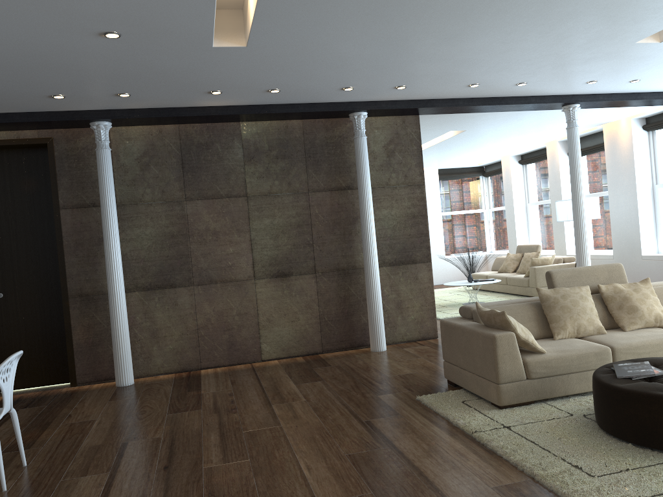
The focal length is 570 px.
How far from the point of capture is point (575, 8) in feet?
14.4

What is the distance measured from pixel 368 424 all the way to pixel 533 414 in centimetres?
119

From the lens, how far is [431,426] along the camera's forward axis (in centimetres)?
412

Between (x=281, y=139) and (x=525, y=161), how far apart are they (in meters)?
8.11

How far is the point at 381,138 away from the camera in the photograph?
7.28 m

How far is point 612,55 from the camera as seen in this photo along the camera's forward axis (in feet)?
18.9

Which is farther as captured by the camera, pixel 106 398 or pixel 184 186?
pixel 184 186

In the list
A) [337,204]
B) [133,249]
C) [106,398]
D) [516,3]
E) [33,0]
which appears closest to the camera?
[33,0]

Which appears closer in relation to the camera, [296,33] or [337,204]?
[296,33]

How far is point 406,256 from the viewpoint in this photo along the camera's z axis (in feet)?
24.1

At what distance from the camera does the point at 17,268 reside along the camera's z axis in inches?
258

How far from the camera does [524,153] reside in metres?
13.3

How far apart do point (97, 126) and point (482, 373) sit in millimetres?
4712

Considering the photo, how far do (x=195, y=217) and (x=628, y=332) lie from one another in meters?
4.66

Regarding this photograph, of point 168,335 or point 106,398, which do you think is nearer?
point 106,398

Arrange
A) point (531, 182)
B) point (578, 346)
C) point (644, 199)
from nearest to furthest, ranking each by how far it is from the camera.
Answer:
point (578, 346) < point (644, 199) < point (531, 182)

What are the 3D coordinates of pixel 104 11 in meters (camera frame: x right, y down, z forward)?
(-1.47, -1.53, 3.71)

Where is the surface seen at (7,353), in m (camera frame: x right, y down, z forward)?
(-3.68, 1.19, 6.52)

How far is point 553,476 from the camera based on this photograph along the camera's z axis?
3.10m

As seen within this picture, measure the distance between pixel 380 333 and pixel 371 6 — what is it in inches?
158

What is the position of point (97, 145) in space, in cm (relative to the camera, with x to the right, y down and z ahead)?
(-256, -112, 628)

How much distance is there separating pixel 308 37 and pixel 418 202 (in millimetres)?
3333

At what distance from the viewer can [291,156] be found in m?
7.02
